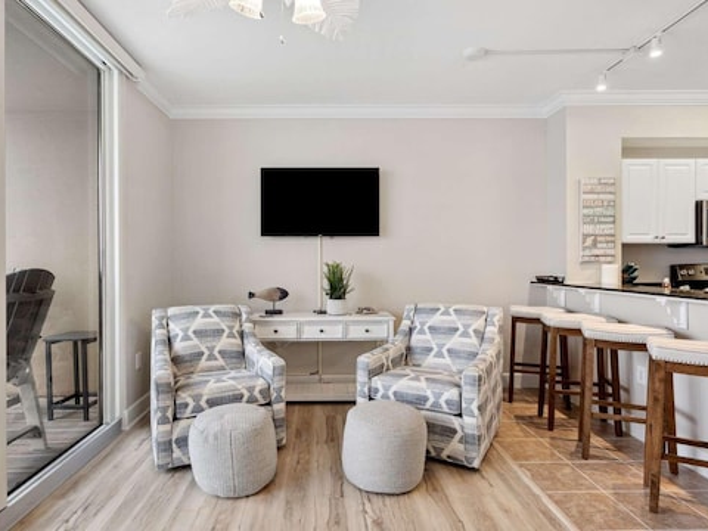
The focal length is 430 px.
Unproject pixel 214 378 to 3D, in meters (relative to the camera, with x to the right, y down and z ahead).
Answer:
(-0.89, 0.72, 2.65)

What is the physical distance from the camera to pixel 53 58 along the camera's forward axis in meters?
2.29

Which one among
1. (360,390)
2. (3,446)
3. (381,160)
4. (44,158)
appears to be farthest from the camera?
(381,160)

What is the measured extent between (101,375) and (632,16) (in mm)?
3931

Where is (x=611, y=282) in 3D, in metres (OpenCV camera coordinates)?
(2.06, 0.14, 3.60)

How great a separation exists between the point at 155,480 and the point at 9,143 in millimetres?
1860

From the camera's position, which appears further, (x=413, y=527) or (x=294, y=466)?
(x=294, y=466)

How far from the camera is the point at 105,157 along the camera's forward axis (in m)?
2.78

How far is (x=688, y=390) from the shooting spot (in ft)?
8.61

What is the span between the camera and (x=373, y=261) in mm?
3960

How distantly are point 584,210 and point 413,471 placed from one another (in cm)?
270

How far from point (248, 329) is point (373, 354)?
0.96 metres

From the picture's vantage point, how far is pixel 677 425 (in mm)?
2689

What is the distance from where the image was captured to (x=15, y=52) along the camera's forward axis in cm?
195

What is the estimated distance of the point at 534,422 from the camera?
324 centimetres

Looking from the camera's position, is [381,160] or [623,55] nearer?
[623,55]

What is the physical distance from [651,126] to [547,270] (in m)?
1.44

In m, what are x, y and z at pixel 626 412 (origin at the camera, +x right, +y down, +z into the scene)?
(1.89, 1.03, 3.15)

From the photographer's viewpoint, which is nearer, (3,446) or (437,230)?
(3,446)

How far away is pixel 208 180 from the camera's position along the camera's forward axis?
152 inches

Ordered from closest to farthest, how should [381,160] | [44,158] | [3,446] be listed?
[3,446], [44,158], [381,160]

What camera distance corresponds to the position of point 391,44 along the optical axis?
2.79 meters

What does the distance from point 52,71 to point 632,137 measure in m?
4.31
